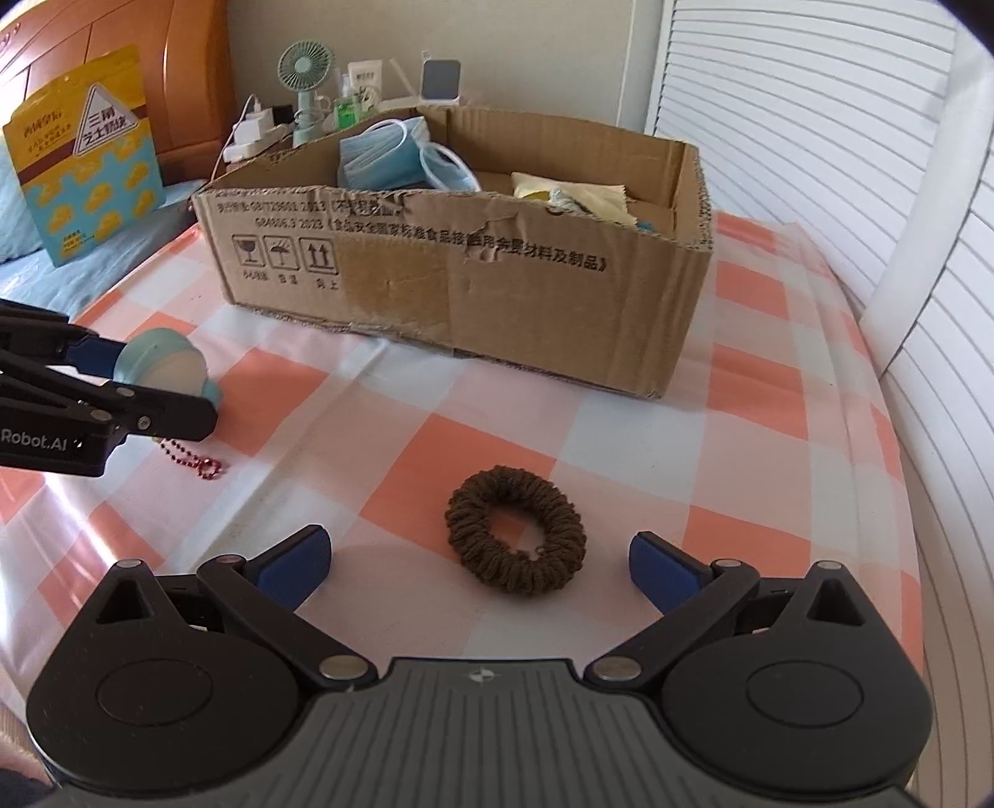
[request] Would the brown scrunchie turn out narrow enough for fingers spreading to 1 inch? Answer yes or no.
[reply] No.
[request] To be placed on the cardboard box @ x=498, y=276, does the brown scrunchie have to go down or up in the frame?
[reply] Up.
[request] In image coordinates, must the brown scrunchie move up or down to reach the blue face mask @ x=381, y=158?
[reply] Up.
